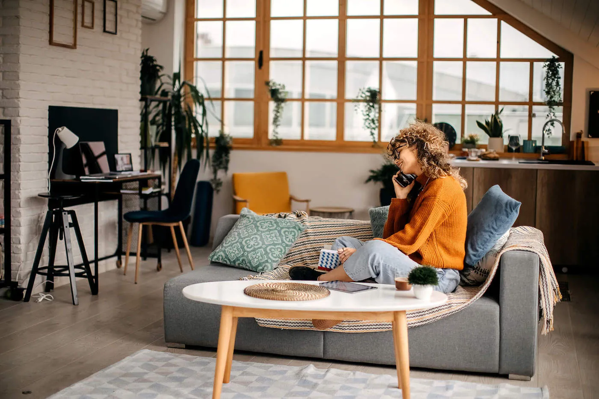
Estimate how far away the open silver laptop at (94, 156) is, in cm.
532.8
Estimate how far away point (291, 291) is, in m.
2.713
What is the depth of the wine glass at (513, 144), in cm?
642.2
